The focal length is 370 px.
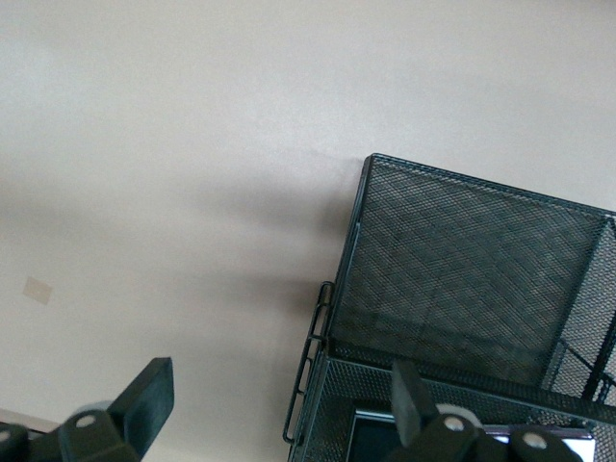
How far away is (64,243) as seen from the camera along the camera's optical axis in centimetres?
39.9

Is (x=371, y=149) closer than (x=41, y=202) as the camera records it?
Yes

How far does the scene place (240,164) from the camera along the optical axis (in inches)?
14.74

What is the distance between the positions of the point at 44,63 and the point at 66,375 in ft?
1.119

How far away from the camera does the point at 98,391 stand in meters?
0.429

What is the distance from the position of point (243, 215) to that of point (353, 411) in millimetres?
213

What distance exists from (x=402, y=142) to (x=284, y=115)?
0.118 m

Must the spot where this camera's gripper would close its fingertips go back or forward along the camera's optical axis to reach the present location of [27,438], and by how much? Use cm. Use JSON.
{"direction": "back", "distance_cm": 6.0}

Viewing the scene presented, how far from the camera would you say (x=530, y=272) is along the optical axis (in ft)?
1.225

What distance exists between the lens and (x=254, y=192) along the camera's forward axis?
0.378 metres

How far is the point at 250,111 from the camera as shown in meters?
0.365

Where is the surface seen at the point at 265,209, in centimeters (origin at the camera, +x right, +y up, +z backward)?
(-4.6, 2.4, -38.1)

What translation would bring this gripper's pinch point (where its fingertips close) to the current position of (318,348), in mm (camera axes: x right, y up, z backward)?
(16, -22, -96)

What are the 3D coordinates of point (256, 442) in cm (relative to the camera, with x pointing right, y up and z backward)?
(-6.2, -24.3, -42.8)

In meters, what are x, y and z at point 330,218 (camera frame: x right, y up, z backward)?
(0.020, 0.014, -0.379)

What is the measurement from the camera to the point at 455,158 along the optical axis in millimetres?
362

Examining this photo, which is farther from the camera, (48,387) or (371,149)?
(48,387)

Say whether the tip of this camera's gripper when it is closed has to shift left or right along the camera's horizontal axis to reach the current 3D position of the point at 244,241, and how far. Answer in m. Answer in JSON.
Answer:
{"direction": "left", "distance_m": 0.057}

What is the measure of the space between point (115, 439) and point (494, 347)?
0.386 meters

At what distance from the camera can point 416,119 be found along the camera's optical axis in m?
0.358

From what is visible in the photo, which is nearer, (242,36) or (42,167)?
(242,36)

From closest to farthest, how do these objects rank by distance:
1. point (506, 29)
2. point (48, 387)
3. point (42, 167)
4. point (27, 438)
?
point (27, 438) < point (506, 29) < point (42, 167) < point (48, 387)

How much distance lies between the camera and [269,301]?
1.304 feet

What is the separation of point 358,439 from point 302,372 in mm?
144

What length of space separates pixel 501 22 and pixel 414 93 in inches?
3.92

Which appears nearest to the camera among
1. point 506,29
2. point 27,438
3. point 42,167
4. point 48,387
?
point 27,438

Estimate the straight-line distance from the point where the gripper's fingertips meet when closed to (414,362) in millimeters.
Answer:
129
